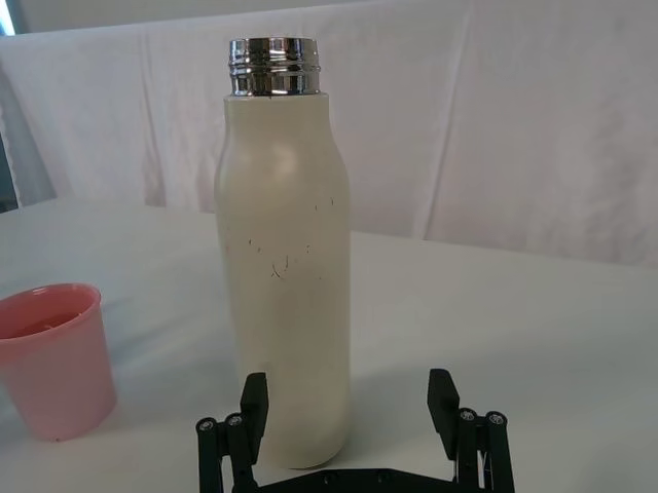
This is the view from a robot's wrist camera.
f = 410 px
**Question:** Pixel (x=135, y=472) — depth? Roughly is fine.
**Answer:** 23 cm

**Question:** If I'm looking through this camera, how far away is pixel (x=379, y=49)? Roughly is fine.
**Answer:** 54 cm

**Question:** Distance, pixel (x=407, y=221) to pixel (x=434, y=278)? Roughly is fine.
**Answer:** 17 cm

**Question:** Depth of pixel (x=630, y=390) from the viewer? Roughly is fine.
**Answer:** 29 cm

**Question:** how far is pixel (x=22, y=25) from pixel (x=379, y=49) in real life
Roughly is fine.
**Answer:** 104 cm

